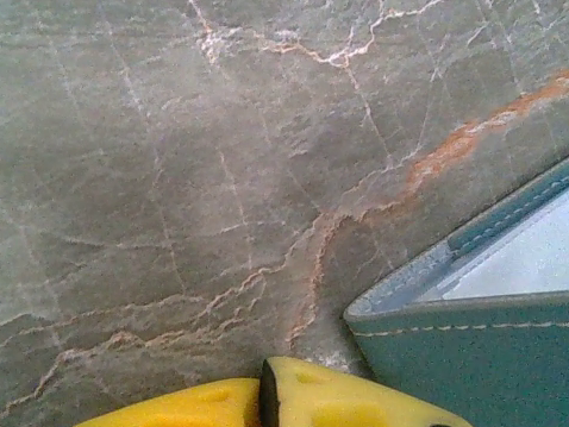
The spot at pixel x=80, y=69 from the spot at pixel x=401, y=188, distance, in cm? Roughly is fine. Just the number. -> 7
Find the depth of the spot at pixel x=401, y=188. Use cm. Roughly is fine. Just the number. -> 10
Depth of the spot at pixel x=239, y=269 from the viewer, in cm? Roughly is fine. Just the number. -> 9
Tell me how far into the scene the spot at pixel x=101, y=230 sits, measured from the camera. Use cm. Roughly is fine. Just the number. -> 8
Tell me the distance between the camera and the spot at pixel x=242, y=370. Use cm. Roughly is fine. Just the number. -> 9
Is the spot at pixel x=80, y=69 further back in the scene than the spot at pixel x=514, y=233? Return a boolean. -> False
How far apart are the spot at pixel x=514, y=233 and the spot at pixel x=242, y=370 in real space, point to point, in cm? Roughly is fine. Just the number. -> 6
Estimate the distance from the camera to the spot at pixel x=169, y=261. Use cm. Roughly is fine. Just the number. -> 9
